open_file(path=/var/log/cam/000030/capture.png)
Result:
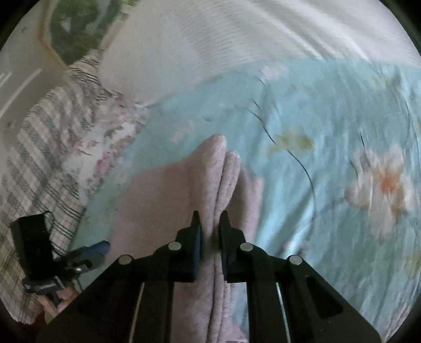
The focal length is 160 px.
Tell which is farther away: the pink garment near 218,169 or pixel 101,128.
pixel 101,128
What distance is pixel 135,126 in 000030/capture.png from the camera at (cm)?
52.6
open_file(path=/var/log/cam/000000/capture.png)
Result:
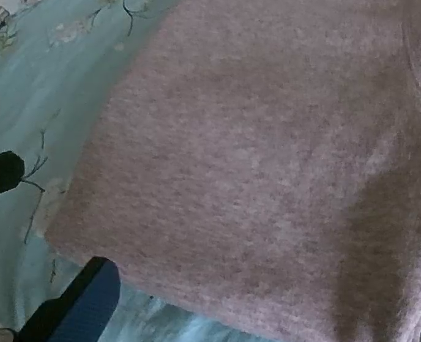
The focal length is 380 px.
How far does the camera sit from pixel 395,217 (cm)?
14.9
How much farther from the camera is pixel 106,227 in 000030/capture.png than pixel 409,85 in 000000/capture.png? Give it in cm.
13.5
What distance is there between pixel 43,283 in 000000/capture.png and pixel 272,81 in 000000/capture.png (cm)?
20.2
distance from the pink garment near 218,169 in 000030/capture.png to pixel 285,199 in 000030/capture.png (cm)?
8.3
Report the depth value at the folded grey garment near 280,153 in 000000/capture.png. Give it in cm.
19.3
